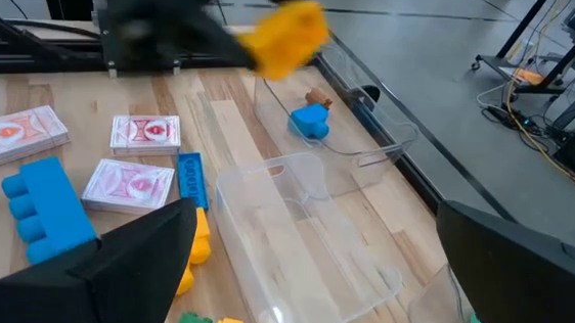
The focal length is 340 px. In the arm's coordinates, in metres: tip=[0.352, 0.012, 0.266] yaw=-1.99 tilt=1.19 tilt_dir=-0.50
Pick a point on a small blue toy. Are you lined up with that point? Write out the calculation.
Small blue toy: pixel (54, 226)
Spot straight below the gripper: below the picture
Offset right in the picture ≈ -0.202 m
Offset up in the picture ≈ 0.131 m
Picture right, in the arm's axes = (cos(yaw), sin(yaw)) = (cos(-1.99), sin(-1.99)) = (-0.407, -0.913)
Picture up, in the arm's axes = (-sin(yaw), cos(yaw)) = (0.913, -0.407)
Move = offset right × picture right + offset up × picture up = -0.202 × (-0.407, -0.913) + 0.131 × (0.913, -0.407) = (0.202, 0.131) m
Goal = tip + move = (0.352, 0.012) + (0.202, 0.131) = (0.554, 0.143) m
Length of the move = √(0.202² + 0.131²) = 0.241 m
Lined up (within 0.02 m)? 0.241 ≥ 0.02, so no
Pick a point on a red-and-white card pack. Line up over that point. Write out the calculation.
Red-and-white card pack: pixel (127, 189)
Spot straight below the gripper: below the picture
Offset right in the picture ≈ -0.154 m
Offset up in the picture ≈ 0.202 m
Picture right, in the arm's axes = (cos(yaw), sin(yaw)) = (cos(-1.99), sin(-1.99)) = (-0.407, -0.913)
Picture up, in the arm's axes = (-sin(yaw), cos(yaw)) = (0.913, -0.407)
Move = offset right × picture right + offset up × picture up = -0.154 × (-0.407, -0.913) + 0.202 × (0.913, -0.407) = (0.247, 0.058) m
Goal = tip + move = (0.352, 0.012) + (0.247, 0.058) = (0.599, 0.070) m
Length of the move = √(0.247² + 0.058²) = 0.254 m
Lined up to begin with (within 0.02 m)? 0.254 ≥ 0.02, so no
